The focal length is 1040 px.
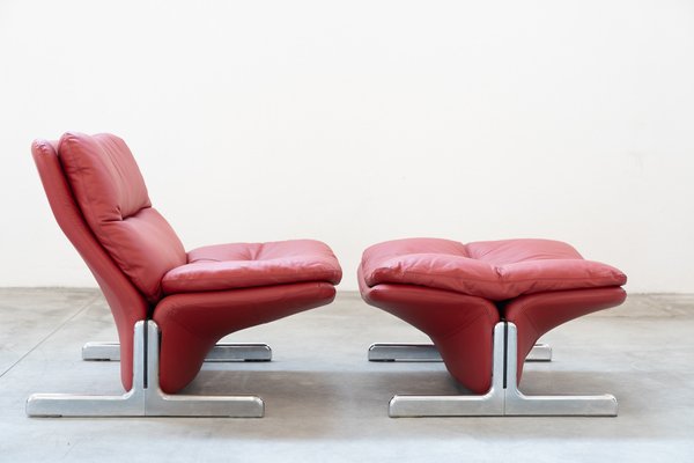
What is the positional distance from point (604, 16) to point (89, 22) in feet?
8.55

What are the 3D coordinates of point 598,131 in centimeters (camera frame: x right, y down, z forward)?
(129, -51, 534)

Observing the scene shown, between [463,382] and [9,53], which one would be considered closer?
[463,382]

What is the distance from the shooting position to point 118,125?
5285 mm

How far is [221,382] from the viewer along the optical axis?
132 inches

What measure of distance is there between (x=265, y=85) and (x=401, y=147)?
759mm

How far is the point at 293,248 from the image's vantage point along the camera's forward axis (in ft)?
11.7

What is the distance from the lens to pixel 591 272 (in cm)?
300

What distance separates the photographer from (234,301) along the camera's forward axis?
2.91m

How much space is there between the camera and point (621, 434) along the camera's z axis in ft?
9.32

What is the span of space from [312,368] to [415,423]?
0.76 meters

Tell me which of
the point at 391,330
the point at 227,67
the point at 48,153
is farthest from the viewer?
the point at 227,67

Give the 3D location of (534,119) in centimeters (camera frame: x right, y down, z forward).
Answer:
(96, -57, 532)

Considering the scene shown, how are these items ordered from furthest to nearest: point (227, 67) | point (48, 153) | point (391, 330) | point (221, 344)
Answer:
point (227, 67) > point (391, 330) > point (221, 344) > point (48, 153)

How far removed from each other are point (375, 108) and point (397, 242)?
5.65ft

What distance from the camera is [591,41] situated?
209 inches

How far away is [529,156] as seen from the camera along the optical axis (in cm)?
533

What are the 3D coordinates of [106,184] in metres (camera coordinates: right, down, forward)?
(-0.67, -0.13, 2.91)

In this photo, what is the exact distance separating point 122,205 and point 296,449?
3.00ft

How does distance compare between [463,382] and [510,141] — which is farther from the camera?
[510,141]

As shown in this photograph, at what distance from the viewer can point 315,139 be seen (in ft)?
17.4

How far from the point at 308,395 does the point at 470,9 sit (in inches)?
106

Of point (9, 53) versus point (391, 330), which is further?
point (9, 53)
